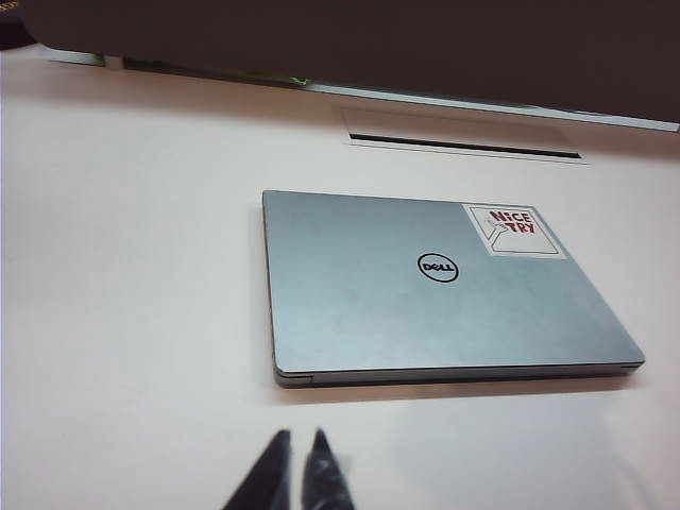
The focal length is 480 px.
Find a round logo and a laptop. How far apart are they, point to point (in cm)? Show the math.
Round logo: pixel (436, 266), depth ≈ 46.9 cm
Laptop: pixel (393, 289), depth ≈ 43.3 cm
Gap across the image ≈ 4.9 cm
Depth gap = 46.9 - 43.3 = 3.6 cm
Total distance = sqrt(gap across the image^2 + depth gap^2) = sqrt(4.9^2 + 3.6^2) = 6.1 cm
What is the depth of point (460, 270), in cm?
47.0
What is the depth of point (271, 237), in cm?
45.5
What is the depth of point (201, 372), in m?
0.358
